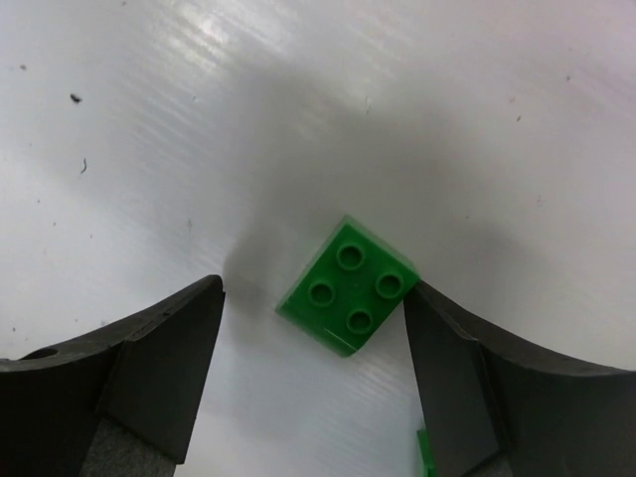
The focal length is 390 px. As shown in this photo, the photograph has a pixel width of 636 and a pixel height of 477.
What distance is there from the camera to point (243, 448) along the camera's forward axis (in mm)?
172

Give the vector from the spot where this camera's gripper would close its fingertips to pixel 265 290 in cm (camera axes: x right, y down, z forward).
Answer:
(-1.8, 0.3, 0.5)

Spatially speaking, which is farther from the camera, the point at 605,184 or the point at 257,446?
the point at 257,446

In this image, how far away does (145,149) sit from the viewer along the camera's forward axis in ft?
0.48

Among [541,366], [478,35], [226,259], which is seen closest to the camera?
[541,366]

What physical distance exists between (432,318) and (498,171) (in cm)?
6.4

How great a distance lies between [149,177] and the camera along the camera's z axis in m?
0.15

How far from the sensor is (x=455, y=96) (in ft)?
0.44

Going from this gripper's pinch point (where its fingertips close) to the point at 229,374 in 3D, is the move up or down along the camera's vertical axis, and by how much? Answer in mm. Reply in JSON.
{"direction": "down", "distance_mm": 39}

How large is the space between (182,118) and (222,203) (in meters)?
0.03

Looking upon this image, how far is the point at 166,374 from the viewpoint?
0.10 m

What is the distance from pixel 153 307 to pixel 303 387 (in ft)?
0.26

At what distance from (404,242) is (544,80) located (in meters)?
0.07

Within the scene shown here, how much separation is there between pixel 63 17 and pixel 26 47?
18 millimetres

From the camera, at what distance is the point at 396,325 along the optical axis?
154 mm

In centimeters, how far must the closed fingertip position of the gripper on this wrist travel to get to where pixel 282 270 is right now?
1.3

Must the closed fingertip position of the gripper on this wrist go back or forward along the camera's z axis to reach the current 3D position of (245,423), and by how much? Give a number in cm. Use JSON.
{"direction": "forward", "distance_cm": 1.9}

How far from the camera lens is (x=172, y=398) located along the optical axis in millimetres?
101

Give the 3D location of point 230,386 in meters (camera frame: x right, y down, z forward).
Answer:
(-0.041, 0.064, 0.165)

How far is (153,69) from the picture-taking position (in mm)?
139

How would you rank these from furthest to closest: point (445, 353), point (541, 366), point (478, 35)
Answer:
point (478, 35), point (445, 353), point (541, 366)

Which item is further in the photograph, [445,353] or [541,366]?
[445,353]

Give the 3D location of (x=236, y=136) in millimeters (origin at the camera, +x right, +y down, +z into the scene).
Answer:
(-33, -36, 142)

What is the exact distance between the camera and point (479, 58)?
131mm

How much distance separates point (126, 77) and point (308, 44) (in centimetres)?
6.7

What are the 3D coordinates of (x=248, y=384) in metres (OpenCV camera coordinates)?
(-0.033, 0.063, 0.164)
